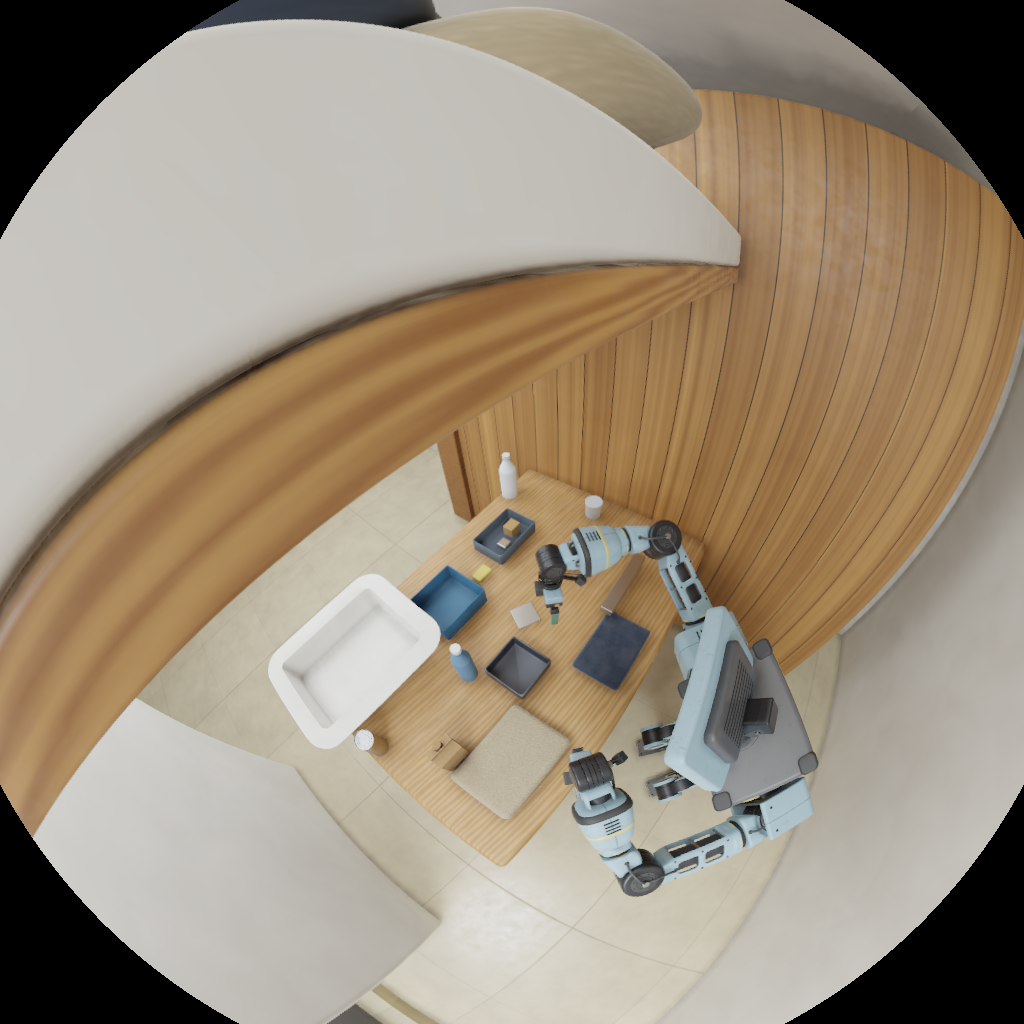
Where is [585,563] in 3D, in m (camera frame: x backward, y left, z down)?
(-0.838, -0.180, 0.126)

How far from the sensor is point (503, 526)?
150.6 centimetres

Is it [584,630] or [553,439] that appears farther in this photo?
[553,439]

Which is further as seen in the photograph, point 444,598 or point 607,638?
point 444,598

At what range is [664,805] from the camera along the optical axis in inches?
44.92

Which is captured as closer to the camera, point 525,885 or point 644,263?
point 644,263

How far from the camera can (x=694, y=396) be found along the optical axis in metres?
1.065

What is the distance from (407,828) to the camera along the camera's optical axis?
114.7 cm

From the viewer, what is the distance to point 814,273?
54.6 centimetres

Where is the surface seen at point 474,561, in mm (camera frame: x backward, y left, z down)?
(-1448, 157, 207)

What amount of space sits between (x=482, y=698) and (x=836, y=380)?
1.514 metres

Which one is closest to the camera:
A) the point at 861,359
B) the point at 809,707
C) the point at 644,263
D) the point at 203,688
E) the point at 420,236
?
the point at 420,236

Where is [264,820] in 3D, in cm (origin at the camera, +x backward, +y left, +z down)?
(-70.3, 93.5, 116.5)

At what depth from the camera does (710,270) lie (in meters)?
0.379

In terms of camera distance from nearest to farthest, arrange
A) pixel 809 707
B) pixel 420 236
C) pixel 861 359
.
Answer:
pixel 420 236 → pixel 861 359 → pixel 809 707

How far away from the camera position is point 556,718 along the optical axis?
3.137 ft

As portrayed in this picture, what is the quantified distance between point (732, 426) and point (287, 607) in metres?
2.852

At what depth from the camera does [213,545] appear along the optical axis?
0.065 meters

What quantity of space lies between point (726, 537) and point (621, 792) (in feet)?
3.768

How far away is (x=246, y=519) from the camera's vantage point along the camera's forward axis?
7.2 cm

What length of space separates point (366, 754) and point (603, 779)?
1.544 metres

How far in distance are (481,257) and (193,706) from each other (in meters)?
3.067

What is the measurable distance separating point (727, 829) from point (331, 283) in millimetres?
987
